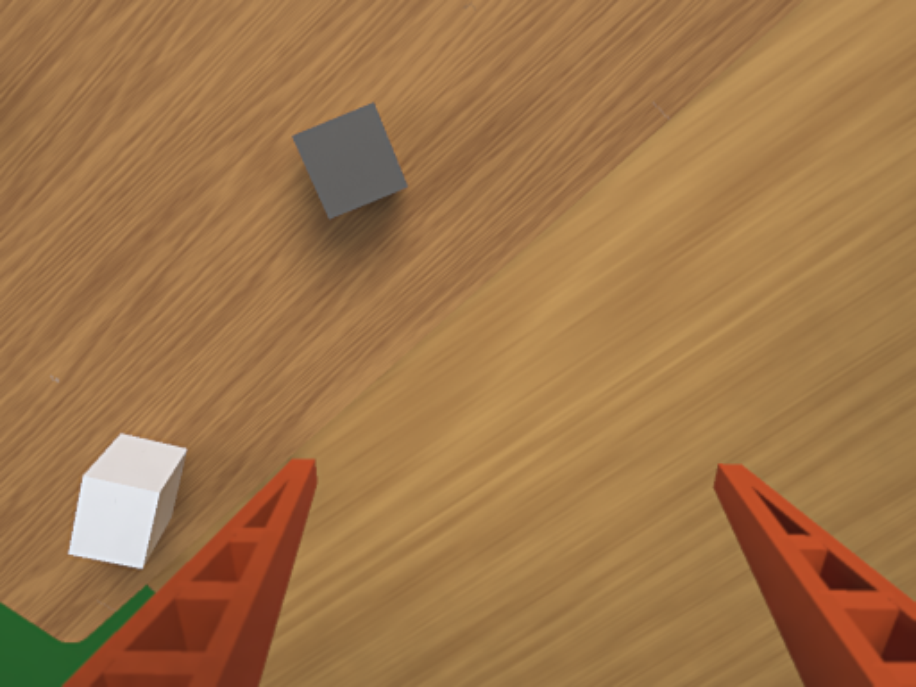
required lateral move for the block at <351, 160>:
left
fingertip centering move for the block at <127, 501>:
left by 5.4 inches and down by 3.1 inches
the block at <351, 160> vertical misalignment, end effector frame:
up by 1.6 inches
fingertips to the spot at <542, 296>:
6.1 inches
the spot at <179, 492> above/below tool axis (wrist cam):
down by 4.0 inches
